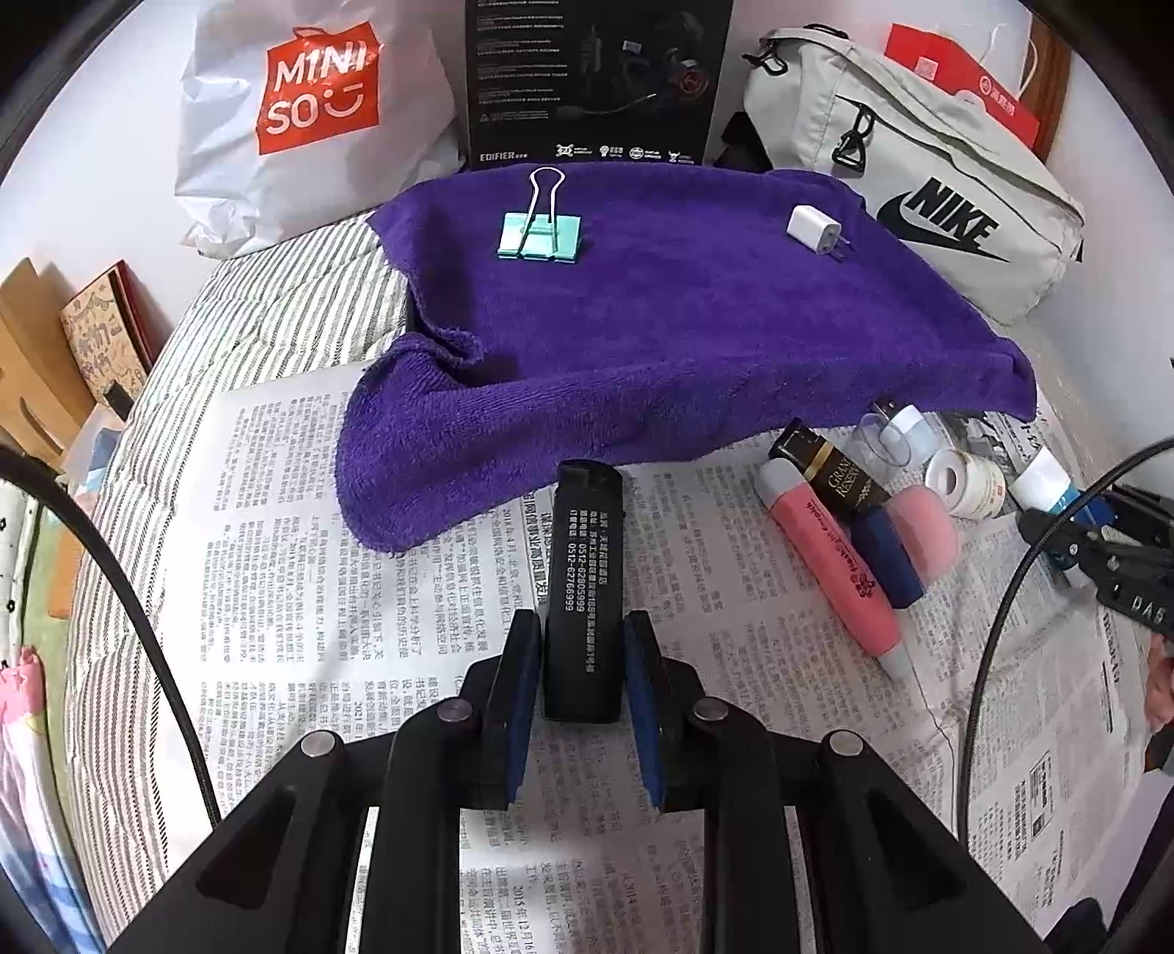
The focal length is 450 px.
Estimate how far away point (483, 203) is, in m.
0.22
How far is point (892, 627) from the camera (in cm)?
11.6
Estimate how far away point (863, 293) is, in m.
0.23
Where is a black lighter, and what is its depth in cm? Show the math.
Location: (585, 624)
Opposite edges: (549, 591), (621, 591)
Span in the image = 621 − 549 = 72 px
Actual span ≈ 2.0 cm
Depth = focal length × actual span / span in the image = 450 × 2.0 / 72 = 12.5 cm
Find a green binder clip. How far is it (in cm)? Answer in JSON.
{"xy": [527, 236], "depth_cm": 20.6}
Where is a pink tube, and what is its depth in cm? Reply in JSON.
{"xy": [833, 561], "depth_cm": 12.9}
